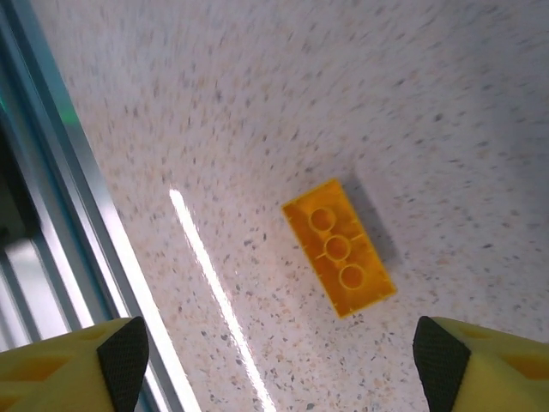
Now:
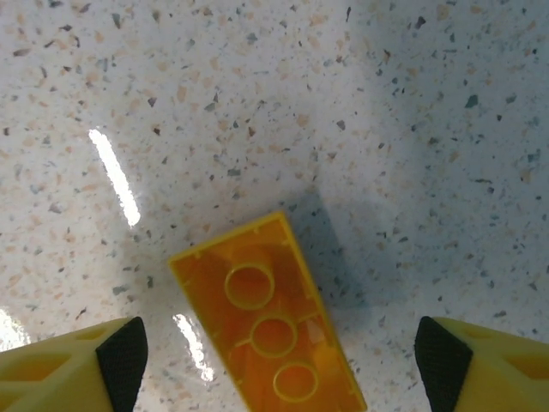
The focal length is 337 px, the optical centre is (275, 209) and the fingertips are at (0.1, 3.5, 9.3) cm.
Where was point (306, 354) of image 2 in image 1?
[356, 259]
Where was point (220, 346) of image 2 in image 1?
[308, 254]
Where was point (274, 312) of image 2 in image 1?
[336, 234]
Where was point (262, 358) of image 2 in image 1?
[332, 262]
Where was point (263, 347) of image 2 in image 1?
[332, 255]
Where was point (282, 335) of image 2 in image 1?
[342, 247]
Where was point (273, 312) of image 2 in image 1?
[336, 234]
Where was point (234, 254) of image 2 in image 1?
[313, 201]
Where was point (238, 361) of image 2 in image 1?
[319, 264]
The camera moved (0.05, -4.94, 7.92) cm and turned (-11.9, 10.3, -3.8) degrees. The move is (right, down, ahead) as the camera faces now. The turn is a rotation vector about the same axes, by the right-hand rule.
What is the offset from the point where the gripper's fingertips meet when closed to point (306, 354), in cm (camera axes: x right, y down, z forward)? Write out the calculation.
Match in image 1: (356, 259)
Lens distortion: small
With the camera's turn undone = (356, 259) rotated by (11.9, -10.3, 3.8) degrees = (292, 191)
Parallax in y = 191 - 354 = -163 px
Pixels from centre = 191 - 209 = -18 px
Depth = (focal length * move down - pixels from centre * move ahead) / parallax = (337 * (-4.94) - (-18) * 7.92) / (-163) = (-1664.78 - (-142.56)) / (-163) = -1522.22 / (-163) = 9.3 cm
Right of the camera = (x - centre x) * depth / focal length = (306 - 275) * 9.3 / 337 = 0.9 cm
Down from the camera = (y - centre y) * depth / focal length = (354 - 209) * 9.3 / 337 = 4.0 cm
Offset = (right, down, depth) - fingertips = (0.9, 4.0, 9.3) - (0.1, 3.5, 9.3) = (0.8, 0.5, 0.0) cm
If I closed now, would that point be between the fingertips? yes
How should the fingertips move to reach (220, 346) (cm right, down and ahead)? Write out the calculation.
Match in image 1: (308, 254)
Lens distortion: small
With the camera's turn undone = (308, 254) rotated by (11.9, -10.3, 3.8) degrees = (246, 184)
Parallax in y = 184 - 346 = -162 px
Pixels from centre = 184 - 209 = -25 px
Depth = (focal length * move down - pixels from centre * move ahead) / parallax = (337 * (-4.94) - (-25) * 7.92) / (-162) = (-1664.78 - (-198)) / (-162) = -1466.78 / (-162) = 9.1 cm
Right of the camera = (x - centre x) * depth / focal length = (220 - 275) * 9.1 / 337 = -1.5 cm
Down from the camera = (y - centre y) * depth / focal length = (346 - 209) * 9.1 / 337 = 3.7 cm
Offset = (right, down, depth) - fingertips = (-1.5, 3.7, 9.1) - (0.1, 3.5, 9.3) = (-1.6, 0.2, -0.2) cm
If I closed now, would that point be between the fingertips? yes
